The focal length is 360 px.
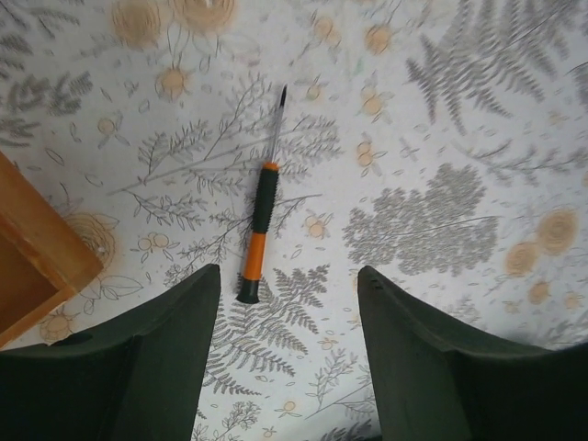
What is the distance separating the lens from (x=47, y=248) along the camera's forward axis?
0.18m

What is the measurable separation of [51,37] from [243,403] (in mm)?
268

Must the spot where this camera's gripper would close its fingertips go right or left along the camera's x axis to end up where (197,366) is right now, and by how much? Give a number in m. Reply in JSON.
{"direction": "left", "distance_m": 0.028}

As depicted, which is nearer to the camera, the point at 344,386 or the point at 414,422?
the point at 414,422

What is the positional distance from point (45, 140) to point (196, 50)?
0.10m

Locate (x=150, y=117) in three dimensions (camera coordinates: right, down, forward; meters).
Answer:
(-0.090, -0.067, 0.219)

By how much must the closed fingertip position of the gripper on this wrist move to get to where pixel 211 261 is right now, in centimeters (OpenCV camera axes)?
(-5.3, 0.6, 9.3)

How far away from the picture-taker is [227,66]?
0.731 feet

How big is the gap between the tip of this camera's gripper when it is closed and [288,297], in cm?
11.5

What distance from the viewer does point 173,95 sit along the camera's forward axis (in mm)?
219

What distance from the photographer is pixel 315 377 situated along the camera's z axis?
0.903ft

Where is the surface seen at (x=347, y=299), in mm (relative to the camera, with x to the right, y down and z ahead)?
(39, 56, 270)

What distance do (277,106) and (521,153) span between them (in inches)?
7.76

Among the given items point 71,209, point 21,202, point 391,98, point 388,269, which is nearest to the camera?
point 21,202

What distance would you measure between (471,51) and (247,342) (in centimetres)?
26.6

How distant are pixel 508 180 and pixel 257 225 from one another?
20.3cm

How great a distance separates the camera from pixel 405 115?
0.833 feet

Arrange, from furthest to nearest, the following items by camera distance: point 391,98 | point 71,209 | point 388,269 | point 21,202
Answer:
point 388,269, point 391,98, point 71,209, point 21,202

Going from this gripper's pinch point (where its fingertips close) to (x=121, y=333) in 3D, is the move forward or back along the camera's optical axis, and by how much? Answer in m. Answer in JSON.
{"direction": "back", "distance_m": 0.072}

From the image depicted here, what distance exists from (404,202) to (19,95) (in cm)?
25.4

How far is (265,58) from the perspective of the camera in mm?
227

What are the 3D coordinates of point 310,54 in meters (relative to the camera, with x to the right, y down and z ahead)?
(0.010, -0.112, 0.233)

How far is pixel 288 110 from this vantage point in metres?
0.24

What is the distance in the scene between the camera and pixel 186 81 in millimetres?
220

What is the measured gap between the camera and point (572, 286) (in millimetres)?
316

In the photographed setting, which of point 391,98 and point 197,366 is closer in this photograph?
point 197,366

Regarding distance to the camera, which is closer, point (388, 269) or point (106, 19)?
point (106, 19)
